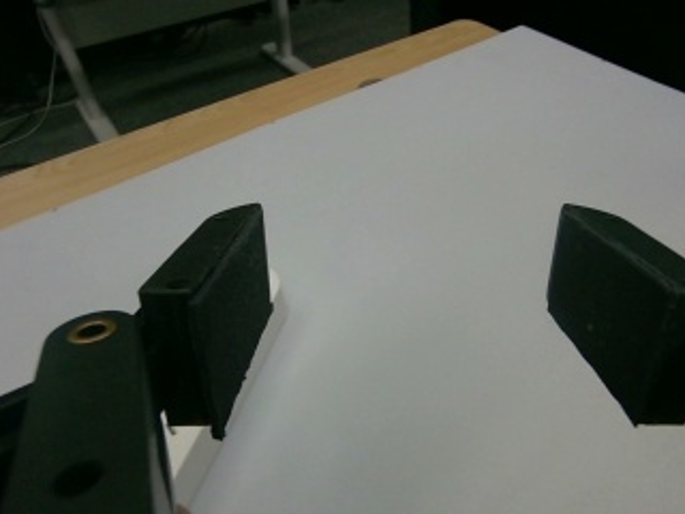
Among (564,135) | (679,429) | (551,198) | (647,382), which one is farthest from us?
(564,135)

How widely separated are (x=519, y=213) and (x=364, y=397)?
0.675ft

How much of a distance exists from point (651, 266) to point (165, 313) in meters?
0.080

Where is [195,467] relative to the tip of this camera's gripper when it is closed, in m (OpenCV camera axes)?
(-0.089, 0.101, 0.121)

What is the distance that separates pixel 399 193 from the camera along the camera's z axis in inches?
15.29

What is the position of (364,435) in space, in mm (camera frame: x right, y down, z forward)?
(13, 98, 255)

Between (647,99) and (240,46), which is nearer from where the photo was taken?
(647,99)

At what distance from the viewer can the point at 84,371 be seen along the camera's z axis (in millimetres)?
66

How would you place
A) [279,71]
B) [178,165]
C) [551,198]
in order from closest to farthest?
[551,198] < [178,165] < [279,71]

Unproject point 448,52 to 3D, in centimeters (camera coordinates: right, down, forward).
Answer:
(14.2, -27.2, 60.8)

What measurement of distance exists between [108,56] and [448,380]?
2.183m

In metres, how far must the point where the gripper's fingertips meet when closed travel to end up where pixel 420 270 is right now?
0.225

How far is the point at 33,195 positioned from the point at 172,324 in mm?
419

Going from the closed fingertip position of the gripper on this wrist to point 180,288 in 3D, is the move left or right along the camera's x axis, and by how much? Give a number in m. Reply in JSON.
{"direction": "left", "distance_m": 0.044}

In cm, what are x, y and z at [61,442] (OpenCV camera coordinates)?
(-3.2, 2.1, 5.5)

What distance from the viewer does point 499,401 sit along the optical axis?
265 mm

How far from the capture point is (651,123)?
465 millimetres

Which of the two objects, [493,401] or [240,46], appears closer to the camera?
[493,401]

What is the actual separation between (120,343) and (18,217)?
0.402 meters

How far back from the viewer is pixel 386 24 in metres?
2.208

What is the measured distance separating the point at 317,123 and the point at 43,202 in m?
0.249

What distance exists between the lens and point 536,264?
13.20 inches

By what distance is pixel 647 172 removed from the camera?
408mm

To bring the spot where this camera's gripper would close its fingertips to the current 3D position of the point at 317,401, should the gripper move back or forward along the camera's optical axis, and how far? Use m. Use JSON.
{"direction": "forward", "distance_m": 0.157}

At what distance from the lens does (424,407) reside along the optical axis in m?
0.264

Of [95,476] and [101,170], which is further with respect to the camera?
[101,170]

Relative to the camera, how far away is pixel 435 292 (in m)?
0.319
